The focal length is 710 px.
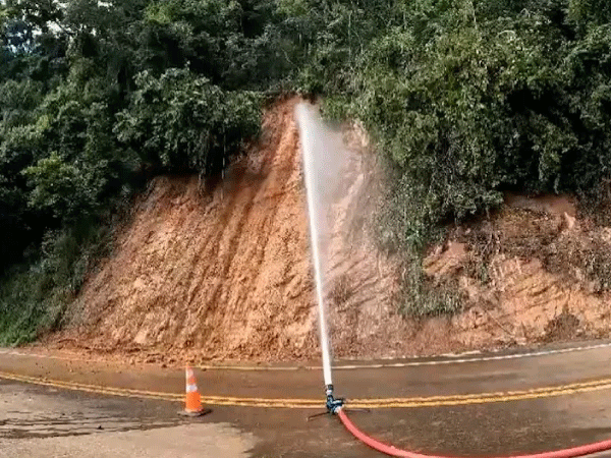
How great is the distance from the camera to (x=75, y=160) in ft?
63.8

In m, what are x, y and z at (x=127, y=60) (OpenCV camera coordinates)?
(-5.10, -4.84, 20.64)

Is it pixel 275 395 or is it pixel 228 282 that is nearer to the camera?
pixel 275 395

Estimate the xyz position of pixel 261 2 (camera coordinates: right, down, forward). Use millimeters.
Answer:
(-1328, -6804, 21495)

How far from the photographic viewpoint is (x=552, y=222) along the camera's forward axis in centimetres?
1437

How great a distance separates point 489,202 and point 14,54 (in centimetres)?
1840

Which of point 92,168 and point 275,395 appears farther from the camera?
point 92,168

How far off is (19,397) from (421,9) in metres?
12.4

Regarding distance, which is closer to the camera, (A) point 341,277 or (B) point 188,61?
(A) point 341,277

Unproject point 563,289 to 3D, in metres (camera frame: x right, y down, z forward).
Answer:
(4.85, 1.14, 13.34)

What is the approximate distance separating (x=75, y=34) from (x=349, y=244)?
12.1 metres

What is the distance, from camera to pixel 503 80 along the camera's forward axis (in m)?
14.3

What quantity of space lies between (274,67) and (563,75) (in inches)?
335

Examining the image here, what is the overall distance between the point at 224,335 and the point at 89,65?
34.3 ft

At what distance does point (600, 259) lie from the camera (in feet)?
44.4

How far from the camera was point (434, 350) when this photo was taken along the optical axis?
13149 mm

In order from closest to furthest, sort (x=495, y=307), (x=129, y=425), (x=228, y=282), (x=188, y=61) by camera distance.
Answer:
1. (x=129, y=425)
2. (x=495, y=307)
3. (x=228, y=282)
4. (x=188, y=61)

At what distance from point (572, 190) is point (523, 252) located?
199 cm

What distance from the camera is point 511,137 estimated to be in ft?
47.5

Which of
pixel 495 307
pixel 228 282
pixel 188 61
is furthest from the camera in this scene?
pixel 188 61

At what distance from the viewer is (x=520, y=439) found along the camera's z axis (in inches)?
274

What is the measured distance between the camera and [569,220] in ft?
47.3

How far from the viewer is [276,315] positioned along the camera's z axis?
1498 cm
